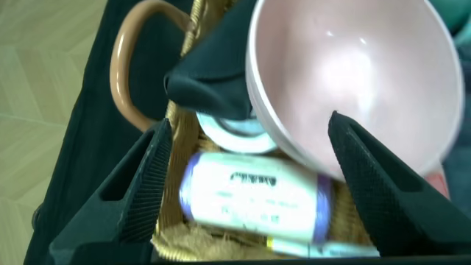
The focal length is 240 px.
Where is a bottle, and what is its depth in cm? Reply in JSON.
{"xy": [255, 194], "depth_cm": 17.7}
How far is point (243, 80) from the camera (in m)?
0.184
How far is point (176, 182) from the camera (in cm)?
22.6
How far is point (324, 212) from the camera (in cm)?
16.6
